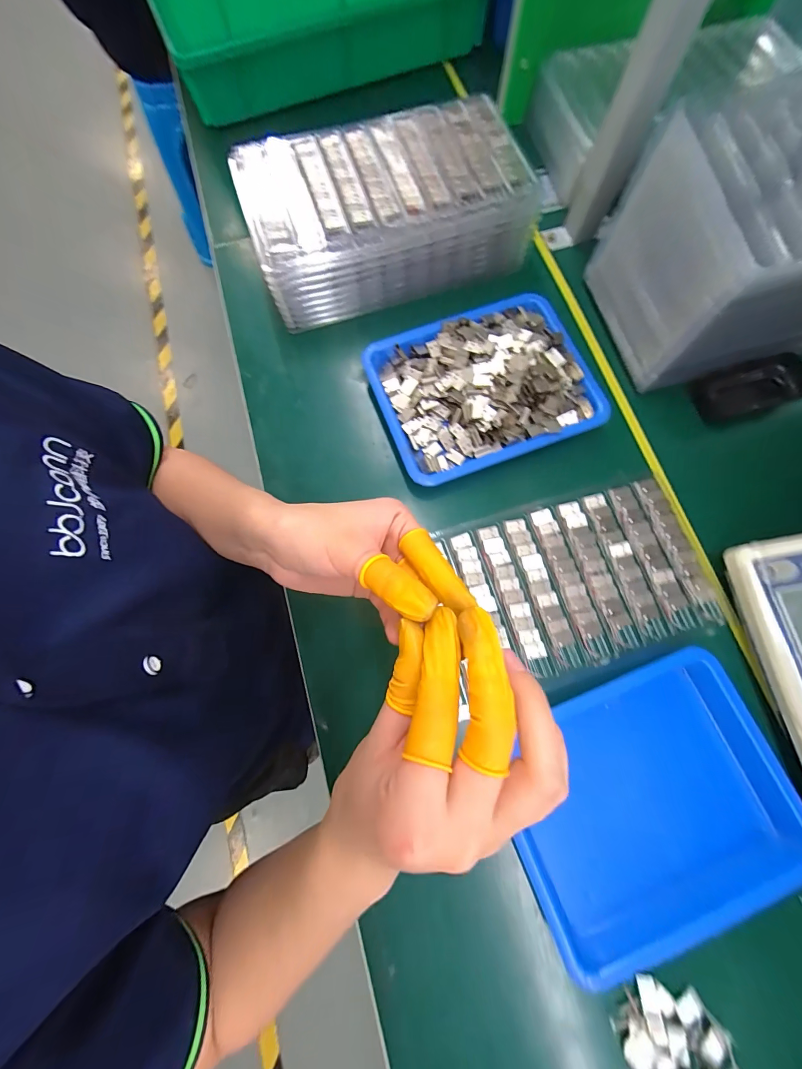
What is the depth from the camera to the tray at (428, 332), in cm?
38.1
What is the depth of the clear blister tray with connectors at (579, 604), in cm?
34.1
